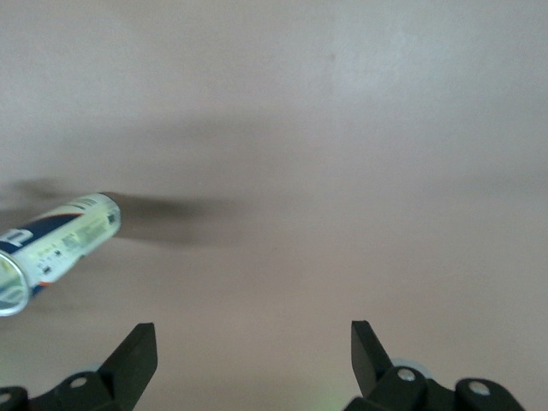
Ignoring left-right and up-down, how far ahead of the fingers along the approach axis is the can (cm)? It's 19.1cm.
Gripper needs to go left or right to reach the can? I'd say left.
